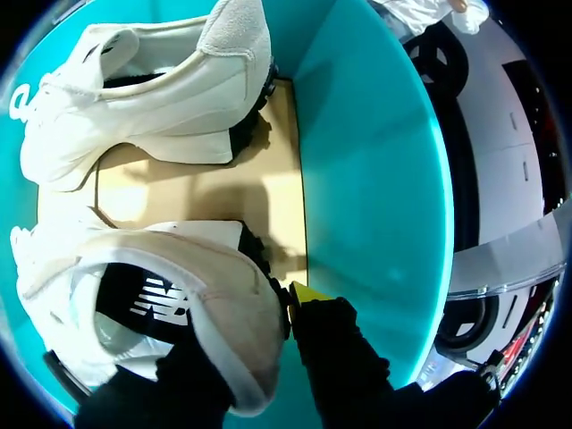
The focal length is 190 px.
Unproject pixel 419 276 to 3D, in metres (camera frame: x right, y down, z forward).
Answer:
(0.058, 0.026, 0.059)

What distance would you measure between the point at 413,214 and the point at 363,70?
0.274 ft

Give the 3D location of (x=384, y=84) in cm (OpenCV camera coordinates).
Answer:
(5.3, -6.4, 6.6)

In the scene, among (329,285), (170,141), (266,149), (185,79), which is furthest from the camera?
(266,149)

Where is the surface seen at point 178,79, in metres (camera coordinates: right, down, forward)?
(-0.045, -0.060, 0.061)

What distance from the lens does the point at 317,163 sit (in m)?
0.145

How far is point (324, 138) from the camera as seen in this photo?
0.131 metres

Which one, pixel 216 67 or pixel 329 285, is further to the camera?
pixel 329 285

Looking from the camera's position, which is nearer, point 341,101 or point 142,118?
point 142,118

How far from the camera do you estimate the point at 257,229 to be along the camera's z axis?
0.164 meters

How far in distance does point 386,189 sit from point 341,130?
0.053 m

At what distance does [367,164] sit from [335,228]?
0.168 feet

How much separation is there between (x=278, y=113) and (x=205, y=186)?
0.334 feet

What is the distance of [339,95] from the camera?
0.105 meters

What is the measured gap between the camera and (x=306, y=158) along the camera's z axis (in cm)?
16.5

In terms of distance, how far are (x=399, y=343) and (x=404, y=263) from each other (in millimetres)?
43

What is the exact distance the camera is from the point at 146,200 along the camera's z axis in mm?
138

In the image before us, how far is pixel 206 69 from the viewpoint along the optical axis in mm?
62

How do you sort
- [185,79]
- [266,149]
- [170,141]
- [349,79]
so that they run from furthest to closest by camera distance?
[266,149]
[170,141]
[349,79]
[185,79]

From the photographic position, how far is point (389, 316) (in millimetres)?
73

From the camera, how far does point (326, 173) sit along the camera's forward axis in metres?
0.133

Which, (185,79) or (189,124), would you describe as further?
(189,124)

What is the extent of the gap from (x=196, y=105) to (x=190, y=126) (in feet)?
0.066
